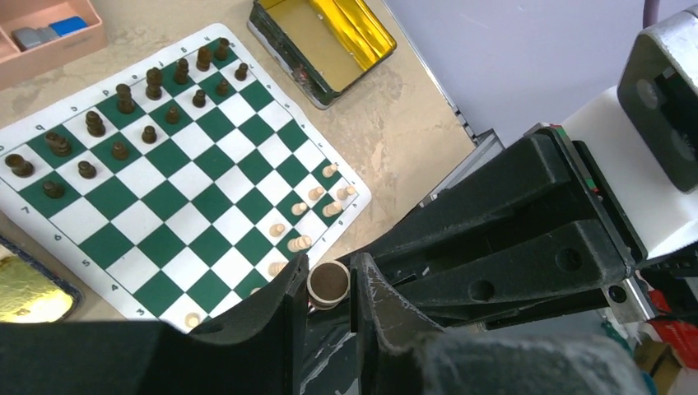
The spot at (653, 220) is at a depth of 12 centimetres.
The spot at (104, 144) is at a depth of 39 centimetres.
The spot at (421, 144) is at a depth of 63 centimetres.
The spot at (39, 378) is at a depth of 3 centimetres.
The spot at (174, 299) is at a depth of 39 centimetres.
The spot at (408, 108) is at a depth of 63 centimetres.
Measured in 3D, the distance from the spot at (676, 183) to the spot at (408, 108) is 54 centimetres.
